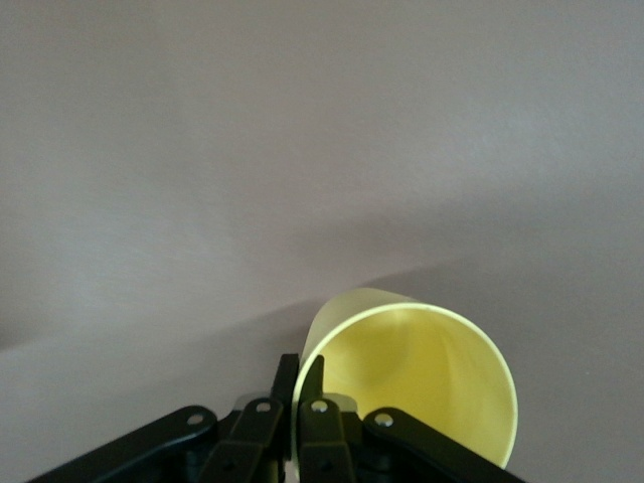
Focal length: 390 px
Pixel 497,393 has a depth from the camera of 15.0 cm.
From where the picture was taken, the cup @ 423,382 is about 19.9 cm away.
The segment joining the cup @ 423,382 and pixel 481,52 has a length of 20.4 cm.
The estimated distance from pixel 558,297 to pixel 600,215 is 6.0 cm.
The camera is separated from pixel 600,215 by 25.2 cm.
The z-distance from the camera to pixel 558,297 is 25.1 cm.
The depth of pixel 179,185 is 23.2 cm.
